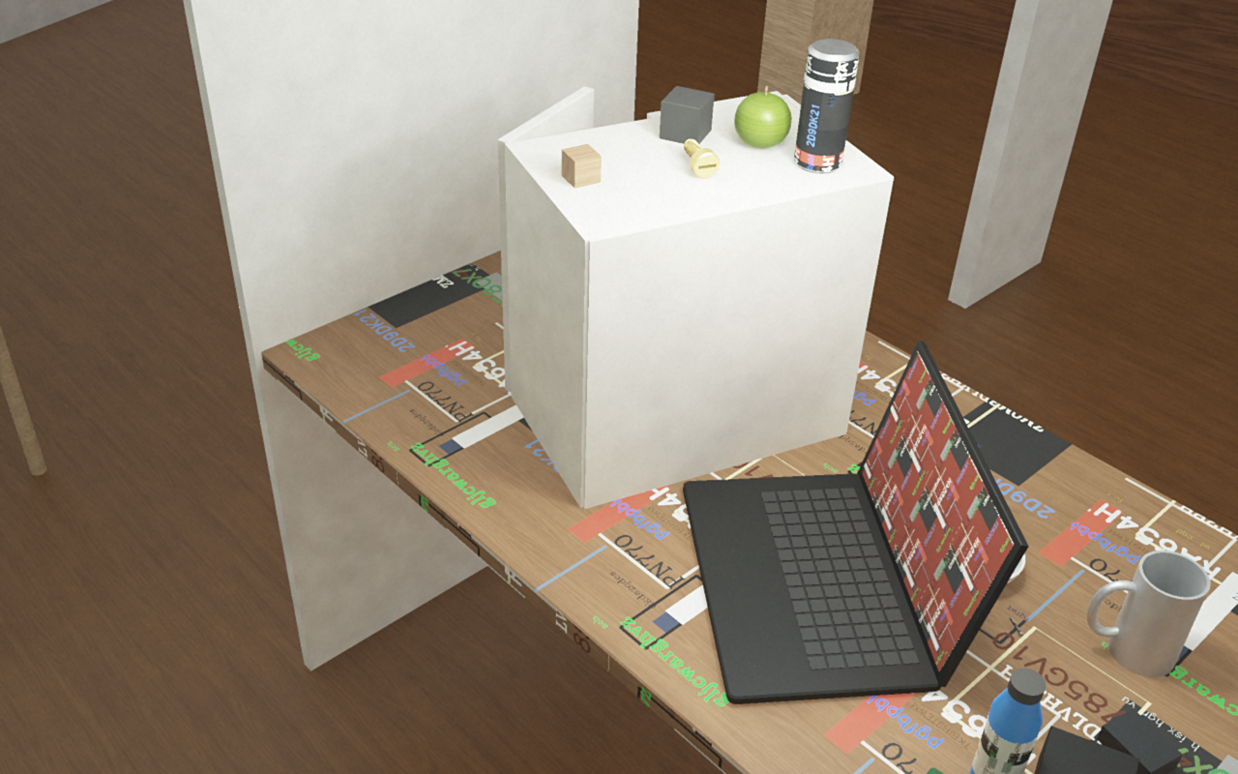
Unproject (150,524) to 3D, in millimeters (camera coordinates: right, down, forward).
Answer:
(-863, 254, 2308)

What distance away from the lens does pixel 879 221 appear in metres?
1.381

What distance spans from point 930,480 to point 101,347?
2.049 metres

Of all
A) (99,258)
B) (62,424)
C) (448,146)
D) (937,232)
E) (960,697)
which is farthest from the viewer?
(937,232)

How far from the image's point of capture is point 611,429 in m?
1.390

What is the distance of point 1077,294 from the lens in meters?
3.037

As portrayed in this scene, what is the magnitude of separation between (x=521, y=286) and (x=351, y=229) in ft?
1.123

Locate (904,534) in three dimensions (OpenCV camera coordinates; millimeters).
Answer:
(309, 159, 1353)

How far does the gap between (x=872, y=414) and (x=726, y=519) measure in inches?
11.59

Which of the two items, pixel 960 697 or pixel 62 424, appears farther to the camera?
pixel 62 424

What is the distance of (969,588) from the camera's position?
1.207m

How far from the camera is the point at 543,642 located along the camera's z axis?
2113 millimetres

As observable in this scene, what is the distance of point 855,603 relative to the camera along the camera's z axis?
1.324 m

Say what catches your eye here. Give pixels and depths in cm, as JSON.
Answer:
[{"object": "block", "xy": [1140, 743], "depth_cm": 118.2}, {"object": "bolt", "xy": [701, 160], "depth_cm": 132.4}]

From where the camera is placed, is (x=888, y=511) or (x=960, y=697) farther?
(x=888, y=511)

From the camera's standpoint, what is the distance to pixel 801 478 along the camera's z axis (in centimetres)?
148.2

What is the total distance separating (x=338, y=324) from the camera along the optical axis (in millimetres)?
1724

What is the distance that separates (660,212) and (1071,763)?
2.135 ft
